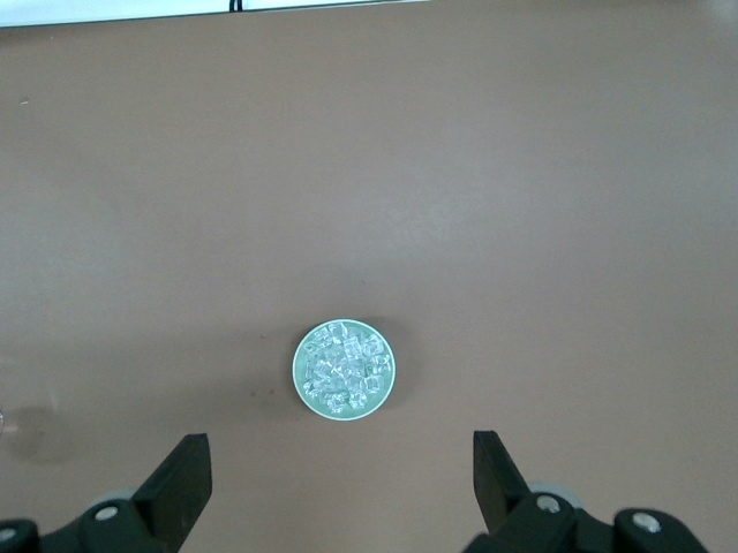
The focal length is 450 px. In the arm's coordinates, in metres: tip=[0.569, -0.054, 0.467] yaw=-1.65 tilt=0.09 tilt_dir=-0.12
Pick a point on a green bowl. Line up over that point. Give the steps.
Green bowl: at (341, 373)
Spot straight below the gripper: (359, 312)
Gap right in the image ≈ -0.024 m
Gap up in the image ≈ -0.078 m
Image right, in the arm's axes = (cos(yaw), sin(yaw)) = (cos(-1.65), sin(-1.65)) = (-0.079, -0.997)
Image up, in the arm's axes = (-sin(yaw), cos(yaw)) = (0.997, -0.079)
Move = gap right × image right + gap up × image up = -0.024 × (-0.079, -0.997) + (-0.078) × (0.997, -0.079) = (-0.076, 0.030) m
New position = tip + move = (0.569, -0.054) + (-0.076, 0.030) = (0.493, -0.024) m
Length of the move = √((-0.076)² + 0.030²) = 0.082 m
Lined up to begin with (within 0.02 m)? 0.082 ≥ 0.02, so no
